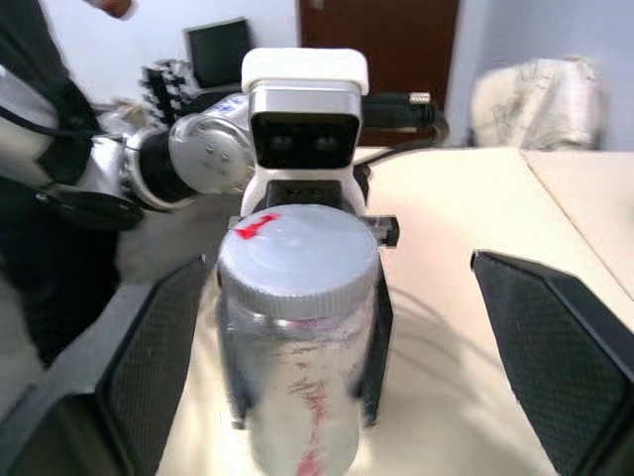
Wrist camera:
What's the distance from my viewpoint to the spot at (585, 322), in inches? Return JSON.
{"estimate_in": 2.5}
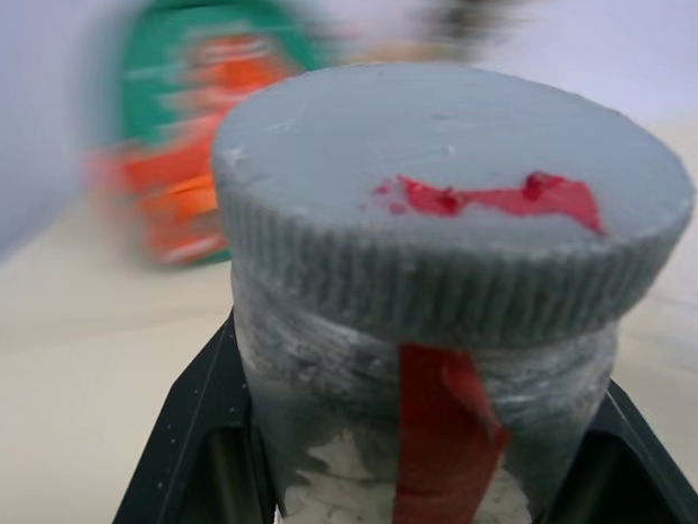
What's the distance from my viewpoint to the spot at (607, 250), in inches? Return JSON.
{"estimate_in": 2.0}
